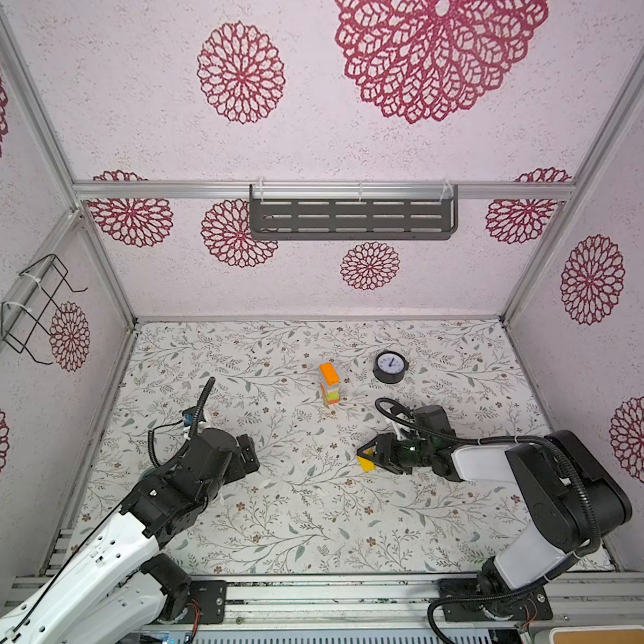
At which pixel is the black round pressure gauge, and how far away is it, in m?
(390, 366), 1.093 m
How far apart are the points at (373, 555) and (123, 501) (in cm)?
52.2
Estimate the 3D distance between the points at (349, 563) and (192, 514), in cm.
40.1
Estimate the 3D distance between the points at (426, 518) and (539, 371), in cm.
58.3
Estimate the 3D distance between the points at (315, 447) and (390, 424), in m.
0.20
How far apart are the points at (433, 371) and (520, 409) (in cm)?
23.6
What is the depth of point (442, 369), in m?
1.12
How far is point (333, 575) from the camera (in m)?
0.79
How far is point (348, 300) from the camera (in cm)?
125.0
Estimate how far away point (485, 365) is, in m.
1.13
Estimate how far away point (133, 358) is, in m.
1.15
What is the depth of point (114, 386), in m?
1.12
